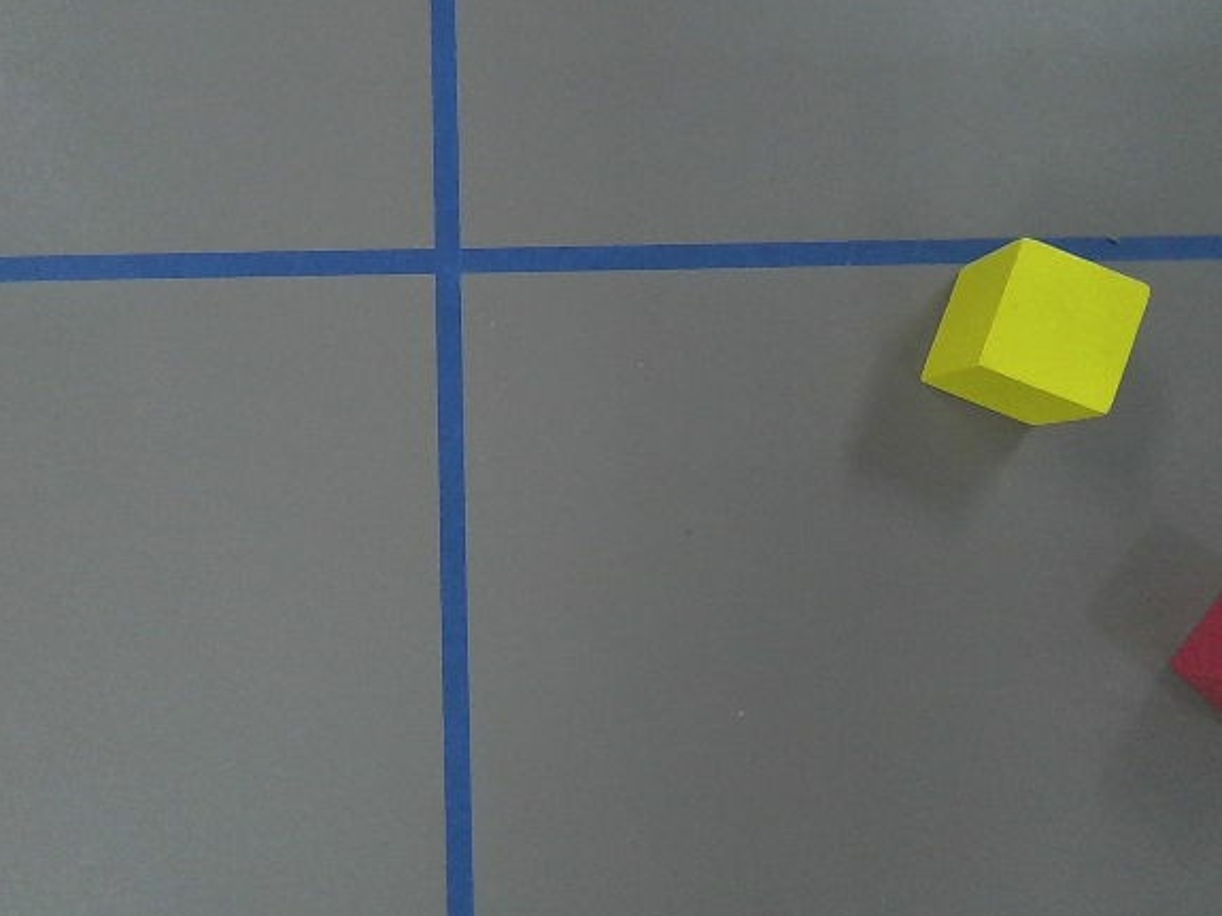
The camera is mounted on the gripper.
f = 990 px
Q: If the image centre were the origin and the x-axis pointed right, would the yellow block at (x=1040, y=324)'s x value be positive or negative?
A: positive
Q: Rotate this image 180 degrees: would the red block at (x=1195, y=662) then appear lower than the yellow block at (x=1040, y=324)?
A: no
